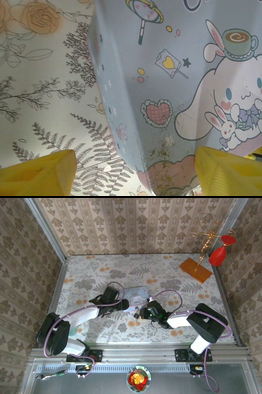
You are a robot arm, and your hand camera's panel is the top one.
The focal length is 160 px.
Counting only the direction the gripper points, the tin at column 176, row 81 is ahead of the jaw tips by 0.5in.
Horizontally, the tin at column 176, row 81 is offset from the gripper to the right.
